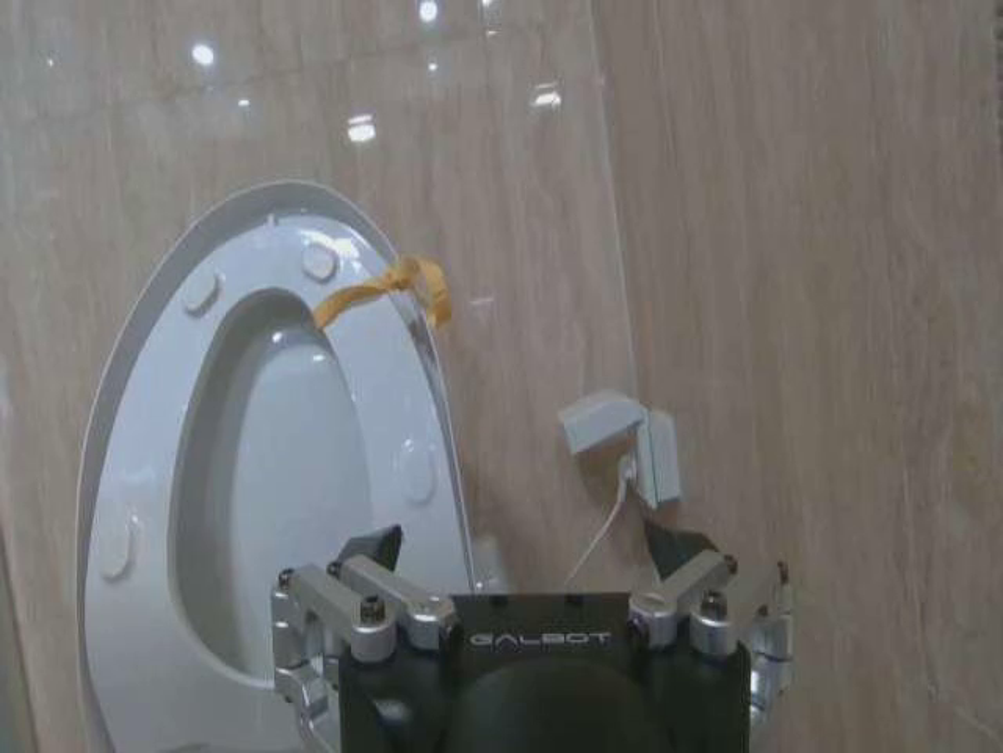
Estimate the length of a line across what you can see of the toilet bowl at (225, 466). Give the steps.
Physical span ≈ 39.0 cm
Opposite edges: (82, 468), (456, 464)
Span in pixels = √((456 - 82)² + (468 - 464)²) = 374 px
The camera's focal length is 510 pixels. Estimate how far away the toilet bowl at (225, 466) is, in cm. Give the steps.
Distance = focal length · physical span / span in pixels = 510 · 39.0 / 374 = 53.2 cm
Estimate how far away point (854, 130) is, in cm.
33.4
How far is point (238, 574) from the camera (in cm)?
54.7
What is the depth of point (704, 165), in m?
0.542
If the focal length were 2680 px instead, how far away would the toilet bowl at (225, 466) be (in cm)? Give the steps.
Distance = focal length · physical span / span in pixels = 2680 · 39.0 / 374 = 279.5 cm
